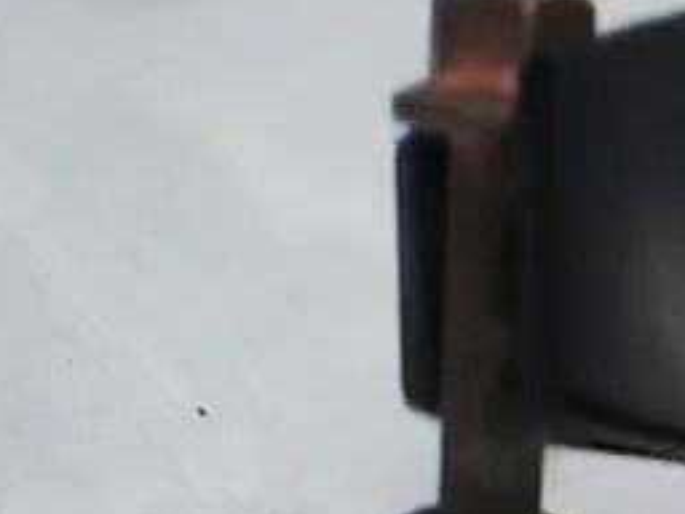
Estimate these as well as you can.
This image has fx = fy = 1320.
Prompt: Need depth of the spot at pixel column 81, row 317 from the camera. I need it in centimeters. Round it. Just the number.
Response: 42

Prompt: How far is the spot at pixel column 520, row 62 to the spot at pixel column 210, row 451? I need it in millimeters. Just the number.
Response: 317

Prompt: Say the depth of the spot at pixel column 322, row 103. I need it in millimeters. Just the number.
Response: 552

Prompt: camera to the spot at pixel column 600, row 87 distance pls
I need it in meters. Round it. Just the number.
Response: 0.09

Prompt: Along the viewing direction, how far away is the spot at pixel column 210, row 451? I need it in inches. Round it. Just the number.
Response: 16

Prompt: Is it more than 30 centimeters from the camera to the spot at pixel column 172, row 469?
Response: yep

